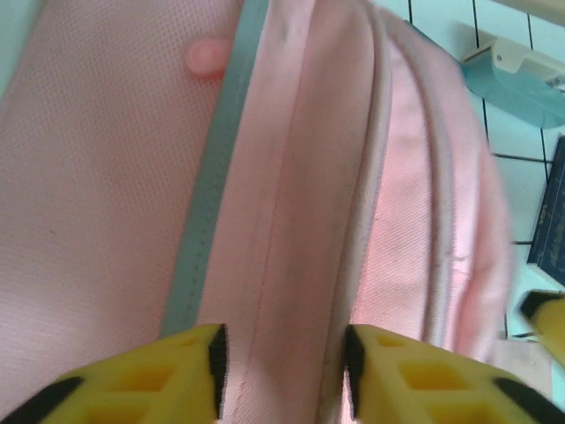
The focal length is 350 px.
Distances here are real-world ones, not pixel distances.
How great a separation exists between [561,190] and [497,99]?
0.142 metres

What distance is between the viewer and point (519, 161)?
0.408 meters

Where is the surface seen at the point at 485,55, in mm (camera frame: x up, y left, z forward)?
(165, -213, 359)

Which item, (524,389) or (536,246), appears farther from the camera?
(536,246)

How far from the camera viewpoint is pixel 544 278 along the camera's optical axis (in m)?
0.399

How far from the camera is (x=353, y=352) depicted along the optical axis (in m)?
0.086

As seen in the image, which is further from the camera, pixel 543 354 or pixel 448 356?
pixel 543 354

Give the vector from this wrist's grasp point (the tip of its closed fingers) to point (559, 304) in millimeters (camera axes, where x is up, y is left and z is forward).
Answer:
(-6, -123, 61)

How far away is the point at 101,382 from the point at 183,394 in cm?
1.6

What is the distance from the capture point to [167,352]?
74mm

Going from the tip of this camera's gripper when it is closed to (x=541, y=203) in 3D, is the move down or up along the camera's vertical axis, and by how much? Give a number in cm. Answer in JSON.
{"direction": "up", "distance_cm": 4.7}

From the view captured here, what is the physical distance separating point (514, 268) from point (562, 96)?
20.7 centimetres

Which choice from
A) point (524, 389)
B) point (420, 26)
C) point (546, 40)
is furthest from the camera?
point (546, 40)

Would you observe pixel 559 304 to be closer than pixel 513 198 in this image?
Yes

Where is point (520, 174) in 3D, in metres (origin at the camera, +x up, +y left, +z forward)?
(0.047, -0.281, 0.406)

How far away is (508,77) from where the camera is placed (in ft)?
1.198

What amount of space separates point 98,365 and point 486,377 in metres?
0.075

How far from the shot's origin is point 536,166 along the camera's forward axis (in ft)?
1.375

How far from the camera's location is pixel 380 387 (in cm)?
6.6

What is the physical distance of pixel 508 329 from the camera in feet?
1.205

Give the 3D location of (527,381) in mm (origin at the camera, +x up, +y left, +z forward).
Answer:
(-177, -262, 367)

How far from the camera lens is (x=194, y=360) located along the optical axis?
70 mm

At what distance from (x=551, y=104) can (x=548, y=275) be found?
193 mm

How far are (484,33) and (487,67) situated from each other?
89 millimetres

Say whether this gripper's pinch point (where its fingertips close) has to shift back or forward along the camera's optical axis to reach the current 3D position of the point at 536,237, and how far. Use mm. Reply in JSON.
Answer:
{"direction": "forward", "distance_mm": 303}

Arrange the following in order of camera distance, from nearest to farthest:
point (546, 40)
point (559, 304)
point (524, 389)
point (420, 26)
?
point (524, 389) < point (559, 304) < point (420, 26) < point (546, 40)

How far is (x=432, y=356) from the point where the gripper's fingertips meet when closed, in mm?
37
